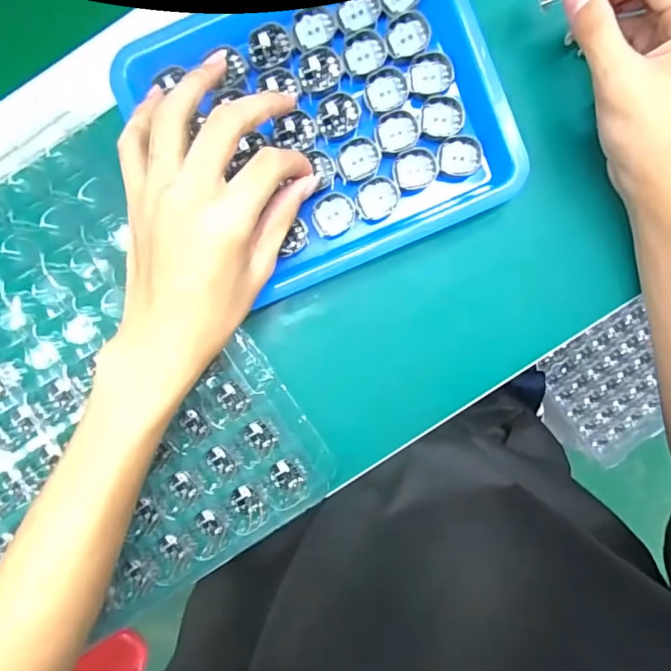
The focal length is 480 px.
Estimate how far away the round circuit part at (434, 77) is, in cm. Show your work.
Opposite edges: (431, 51), (431, 96)
Actual span: about 2.8 cm
Span in the image = 96 - 51 = 45 px
Depth = focal length * actual span / span in the image = 480 * 2.8 / 45 = 29.9 cm
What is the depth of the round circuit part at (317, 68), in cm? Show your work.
Opposite edges: (319, 47), (319, 95)
Actual span: about 3.0 cm
Span in the image = 95 - 47 = 48 px
Depth = focal length * actual span / span in the image = 480 * 3.0 / 48 = 30.0 cm
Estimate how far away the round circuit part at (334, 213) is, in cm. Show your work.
Opposite edges: (333, 193), (333, 238)
Actual span: about 3.0 cm
Span in the image = 238 - 193 = 45 px
Depth = focal length * actual span / span in the image = 480 * 3.0 / 45 = 32.0 cm
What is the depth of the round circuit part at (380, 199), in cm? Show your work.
Opposite edges: (377, 176), (377, 222)
Actual span: about 3.0 cm
Span in the image = 222 - 176 = 46 px
Depth = focal length * actual span / span in the image = 480 * 3.0 / 46 = 31.3 cm
